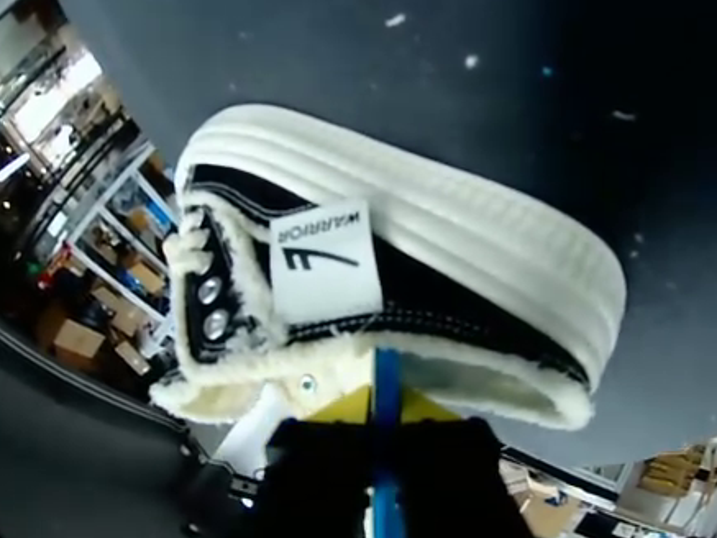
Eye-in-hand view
(1) How far is pixel (123, 286) from pixel (481, 282) (centimetres)?
Solution: 330.4
(2) depth from camera for pixel (358, 81)
Answer in centimetres.
Solution: 10.2
(3) Report the point-to-point distance between pixel (358, 81) and pixel (281, 369). Answer in centimetres.
Solution: 9.5
